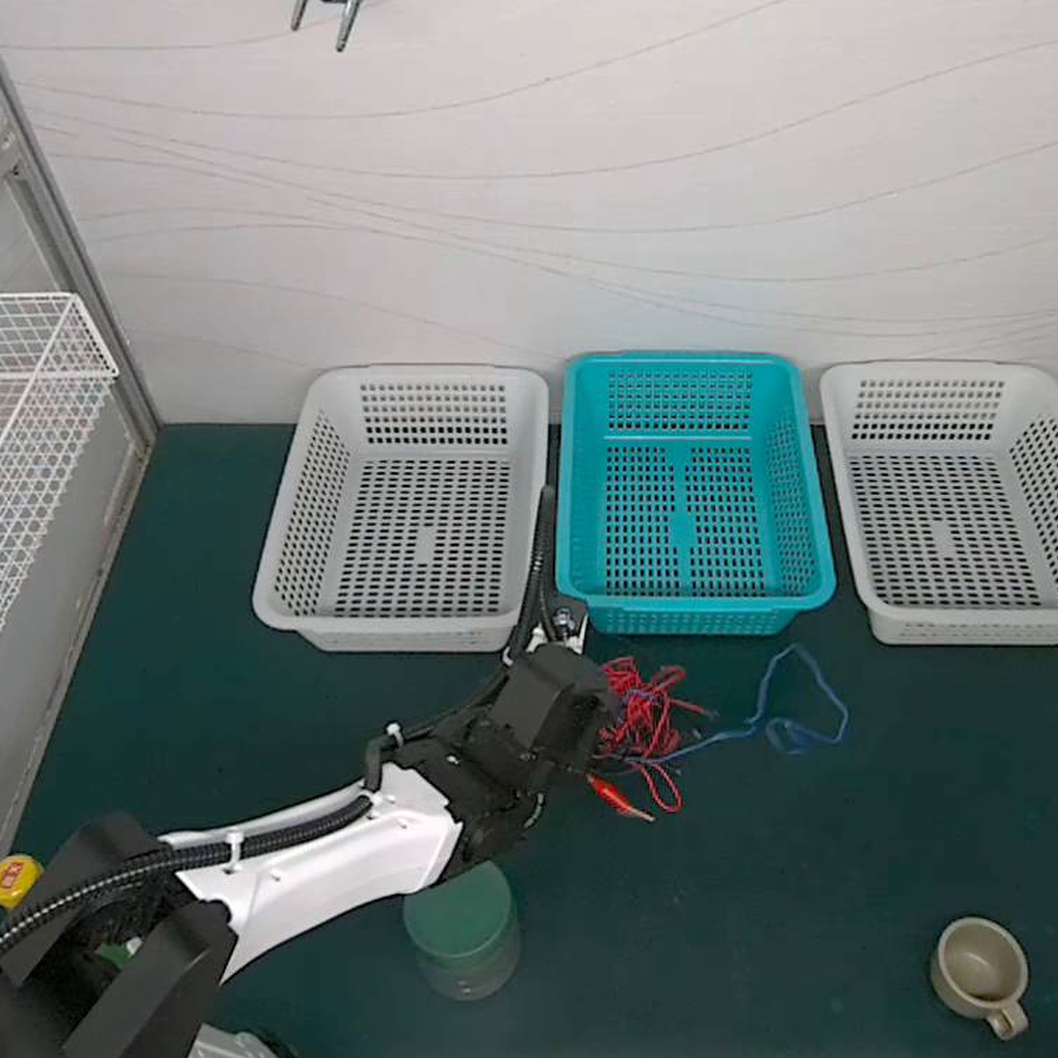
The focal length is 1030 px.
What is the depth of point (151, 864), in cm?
47.3
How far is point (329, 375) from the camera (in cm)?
113.8
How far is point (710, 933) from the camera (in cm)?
86.5
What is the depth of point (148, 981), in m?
0.431
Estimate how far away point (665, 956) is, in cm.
84.6
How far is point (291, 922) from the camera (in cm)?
51.1
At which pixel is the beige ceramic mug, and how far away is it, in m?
(981, 965), 0.841 m
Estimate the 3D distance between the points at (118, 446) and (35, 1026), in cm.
92.3
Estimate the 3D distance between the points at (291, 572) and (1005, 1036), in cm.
74.3
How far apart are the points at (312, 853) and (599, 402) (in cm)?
75.5
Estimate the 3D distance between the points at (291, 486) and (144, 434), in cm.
32.2
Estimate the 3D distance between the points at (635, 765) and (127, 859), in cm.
54.4
